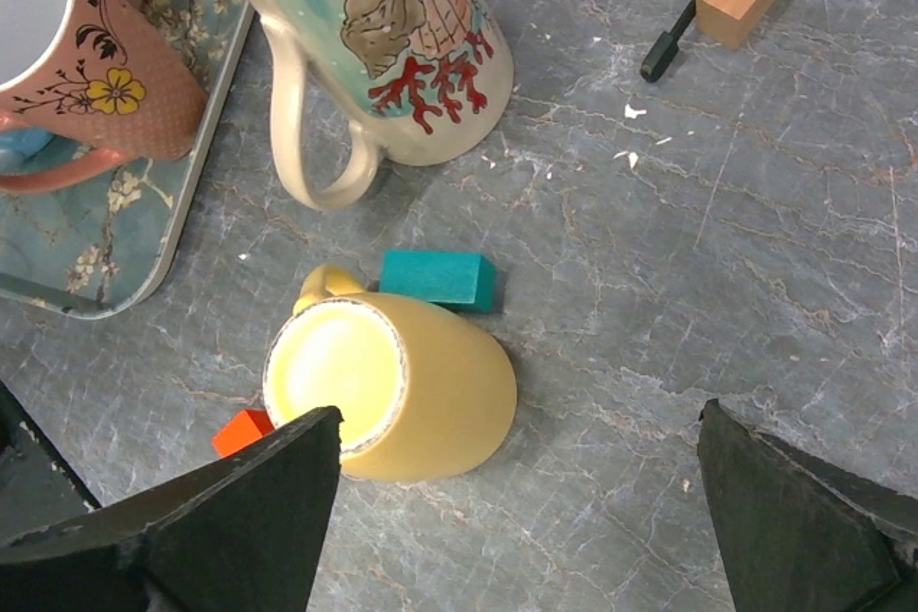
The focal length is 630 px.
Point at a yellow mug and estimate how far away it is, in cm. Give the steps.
Location: (377, 354)
Edge pixels: (357, 474), (423, 302)
Size in the image = √((423 - 357)² + (474 - 302)²) = 184 px
True size ≈ 6.6 cm
Distance = focal length · true size / size in the image = 630 · 6.6 / 184 = 22.6 cm
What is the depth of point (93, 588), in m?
0.064
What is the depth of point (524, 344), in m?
0.307
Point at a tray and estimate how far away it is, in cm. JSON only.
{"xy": [67, 248], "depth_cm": 37.7}
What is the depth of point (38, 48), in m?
0.291
